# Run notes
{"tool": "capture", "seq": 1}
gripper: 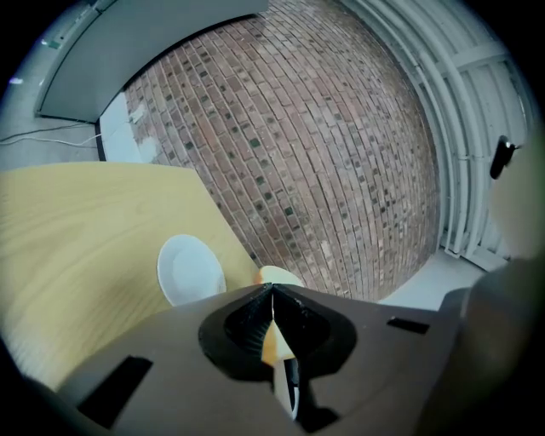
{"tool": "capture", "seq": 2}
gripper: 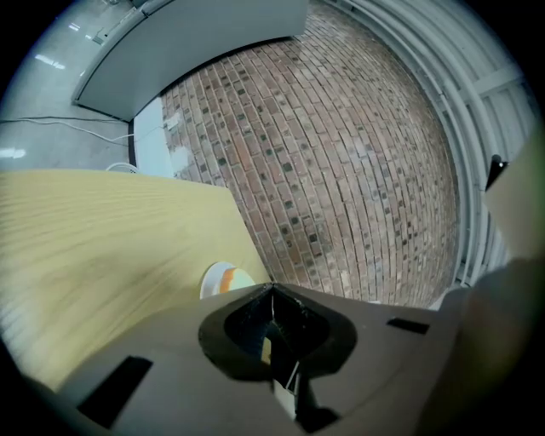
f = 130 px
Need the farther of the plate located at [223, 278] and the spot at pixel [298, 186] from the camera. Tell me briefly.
The spot at pixel [298, 186], it's more distant.
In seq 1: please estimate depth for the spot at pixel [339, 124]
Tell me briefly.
Roughly 582 millimetres from the viewpoint.
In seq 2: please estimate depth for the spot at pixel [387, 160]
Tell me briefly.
The depth is 583 millimetres.
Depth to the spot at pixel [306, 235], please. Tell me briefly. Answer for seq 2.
The spot at pixel [306, 235] sits about 672 millimetres away.
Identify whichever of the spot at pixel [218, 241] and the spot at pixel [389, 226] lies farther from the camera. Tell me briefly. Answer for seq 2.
Farther: the spot at pixel [389, 226]
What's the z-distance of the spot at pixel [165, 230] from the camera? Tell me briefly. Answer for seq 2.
148 millimetres or so.
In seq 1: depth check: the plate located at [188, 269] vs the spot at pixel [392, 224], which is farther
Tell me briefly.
The spot at pixel [392, 224] is the farther one.
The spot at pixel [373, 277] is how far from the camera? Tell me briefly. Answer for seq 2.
The camera is 686 millimetres from the spot at pixel [373, 277].
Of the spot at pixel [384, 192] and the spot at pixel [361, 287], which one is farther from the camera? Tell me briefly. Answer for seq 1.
Looks like the spot at pixel [361, 287].
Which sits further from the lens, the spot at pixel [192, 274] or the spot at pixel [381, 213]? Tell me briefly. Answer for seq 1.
I'd go with the spot at pixel [381, 213].
